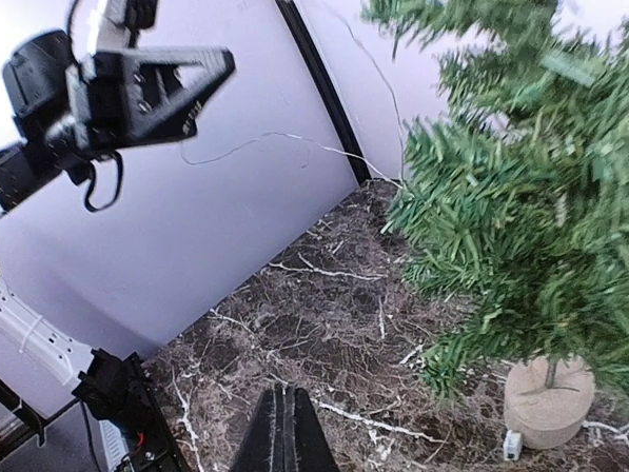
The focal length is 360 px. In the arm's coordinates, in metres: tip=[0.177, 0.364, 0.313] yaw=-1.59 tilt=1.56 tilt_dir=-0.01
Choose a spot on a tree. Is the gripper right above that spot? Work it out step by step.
Tree: pixel (510, 209)
Going straight down, the gripper lands: below the picture
Error right in the picture ≈ 0.113 m
Error up in the picture ≈ 0.083 m
Picture right, in the arm's axes = (cos(yaw), sin(yaw)) = (cos(-1.59), sin(-1.59)) = (-0.019, -1.000)
Picture up, in the arm's axes = (-sin(yaw), cos(yaw)) = (1.000, -0.019)
Move = error right × picture right + error up × picture up = 0.113 × (-0.019, -1.000) + 0.083 × (1.000, -0.019) = (0.081, -0.115) m
Goal = tip + move = (0.177, 0.364) + (0.081, -0.115) = (0.258, 0.249) m
Distance to move = √(0.081² + (-0.115)²) = 0.141 m
Lined up (within 0.02 m)? 0.141 ≥ 0.02, so no
